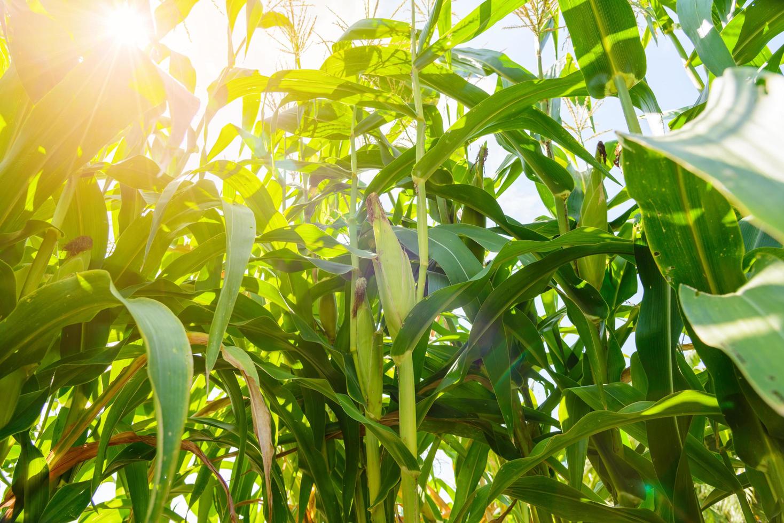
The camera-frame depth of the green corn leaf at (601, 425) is 36.1 inches.
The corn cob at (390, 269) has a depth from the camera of 41.8 inches.
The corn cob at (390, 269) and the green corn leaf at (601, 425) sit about 16.8 inches from each other.
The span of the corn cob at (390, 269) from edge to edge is 2.4 inches.
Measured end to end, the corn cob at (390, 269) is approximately 10.0 inches.
